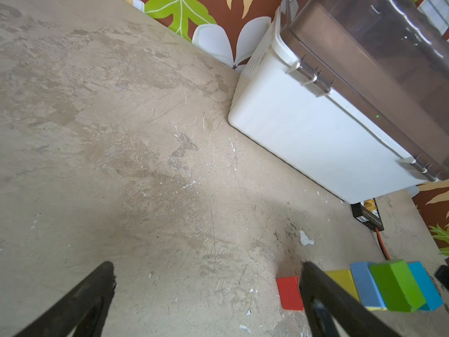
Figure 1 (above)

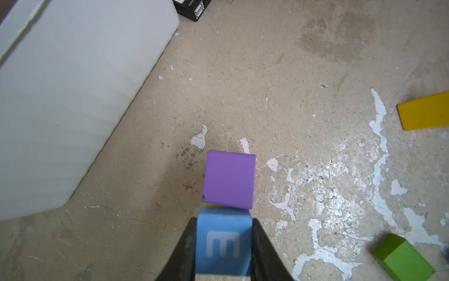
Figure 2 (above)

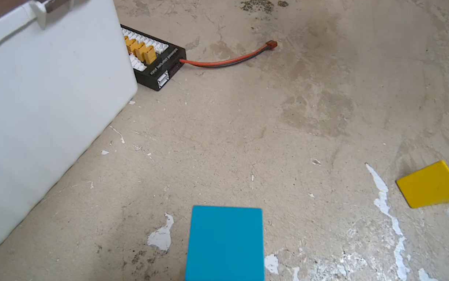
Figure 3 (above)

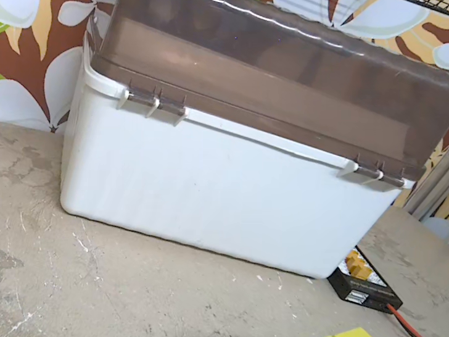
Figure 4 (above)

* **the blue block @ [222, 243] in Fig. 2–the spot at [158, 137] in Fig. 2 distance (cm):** 17.4
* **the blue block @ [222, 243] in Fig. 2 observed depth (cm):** 8.3
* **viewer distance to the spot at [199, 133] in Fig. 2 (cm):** 21.2
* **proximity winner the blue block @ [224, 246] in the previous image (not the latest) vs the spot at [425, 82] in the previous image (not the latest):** blue block @ [224, 246] in the previous image (not the latest)
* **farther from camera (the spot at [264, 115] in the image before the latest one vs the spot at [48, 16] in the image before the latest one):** spot at [264, 115] in the image before the latest one
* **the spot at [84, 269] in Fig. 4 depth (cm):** 33.5
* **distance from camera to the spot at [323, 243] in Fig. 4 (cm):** 48.0
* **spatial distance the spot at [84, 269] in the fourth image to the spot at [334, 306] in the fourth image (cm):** 27.9
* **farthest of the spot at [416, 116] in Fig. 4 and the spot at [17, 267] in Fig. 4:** spot at [416, 116] in Fig. 4
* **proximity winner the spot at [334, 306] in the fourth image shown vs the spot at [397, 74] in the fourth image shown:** spot at [397, 74] in the fourth image shown
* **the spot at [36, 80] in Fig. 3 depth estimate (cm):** 18.5
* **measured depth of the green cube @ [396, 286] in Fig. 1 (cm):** 15.3
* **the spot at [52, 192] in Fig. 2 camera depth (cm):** 19.0
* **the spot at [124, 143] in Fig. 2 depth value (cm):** 22.8
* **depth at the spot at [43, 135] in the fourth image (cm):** 50.1
